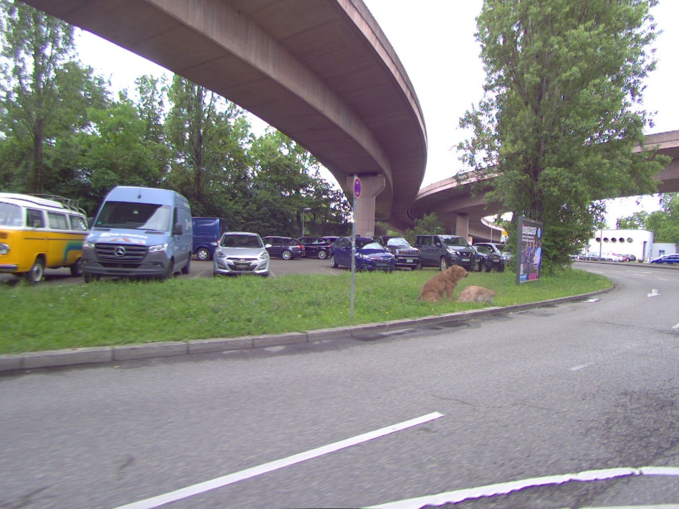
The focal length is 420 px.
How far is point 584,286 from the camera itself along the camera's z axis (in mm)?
18391

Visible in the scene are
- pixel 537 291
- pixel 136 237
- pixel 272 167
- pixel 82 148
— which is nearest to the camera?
pixel 136 237

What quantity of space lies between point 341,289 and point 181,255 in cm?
573

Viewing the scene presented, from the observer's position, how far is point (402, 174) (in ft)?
181

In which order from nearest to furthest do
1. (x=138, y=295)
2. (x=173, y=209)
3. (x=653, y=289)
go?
(x=138, y=295), (x=173, y=209), (x=653, y=289)

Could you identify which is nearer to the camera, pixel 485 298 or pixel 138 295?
pixel 138 295

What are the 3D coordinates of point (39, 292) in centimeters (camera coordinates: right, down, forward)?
(-549, 67, 756)

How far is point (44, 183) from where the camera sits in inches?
1105

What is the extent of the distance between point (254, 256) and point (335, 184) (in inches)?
1847

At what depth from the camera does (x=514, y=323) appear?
31.4 feet

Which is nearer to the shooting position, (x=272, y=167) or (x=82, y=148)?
(x=82, y=148)

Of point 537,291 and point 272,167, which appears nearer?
point 537,291

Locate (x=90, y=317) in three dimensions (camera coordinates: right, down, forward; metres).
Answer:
(-4.08, 0.99, 6.77)

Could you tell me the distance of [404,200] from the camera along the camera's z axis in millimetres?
77810

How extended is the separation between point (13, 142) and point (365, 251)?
24775 millimetres

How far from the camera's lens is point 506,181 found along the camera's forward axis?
871 inches

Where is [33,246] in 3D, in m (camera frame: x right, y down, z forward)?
(-6.91, -0.17, 9.31)

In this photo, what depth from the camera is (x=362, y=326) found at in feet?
27.5

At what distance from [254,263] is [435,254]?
15.1m

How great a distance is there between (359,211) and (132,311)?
3593 cm

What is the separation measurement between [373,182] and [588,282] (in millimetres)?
24945

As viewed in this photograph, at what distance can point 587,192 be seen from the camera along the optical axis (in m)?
23.8

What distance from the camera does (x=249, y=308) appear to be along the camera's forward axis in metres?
7.90
